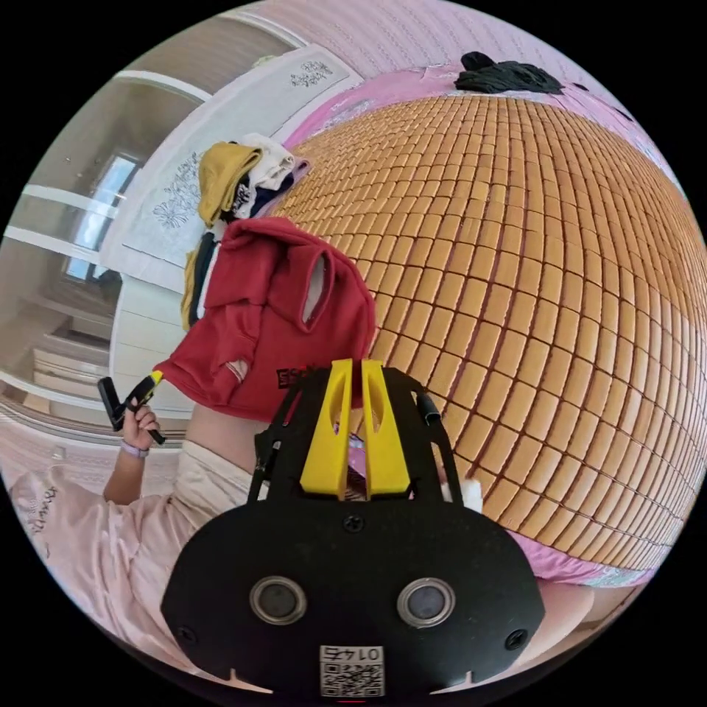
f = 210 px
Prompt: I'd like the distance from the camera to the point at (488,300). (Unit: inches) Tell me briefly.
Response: 7.1 inches from the camera.

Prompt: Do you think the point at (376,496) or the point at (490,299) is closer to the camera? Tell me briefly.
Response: The point at (376,496) is nearer.

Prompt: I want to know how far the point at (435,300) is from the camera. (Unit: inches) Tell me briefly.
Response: About 8.3 inches.

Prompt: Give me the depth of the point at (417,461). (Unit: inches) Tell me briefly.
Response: It's 2.5 inches away.

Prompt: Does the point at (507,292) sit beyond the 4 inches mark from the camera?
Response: Yes.

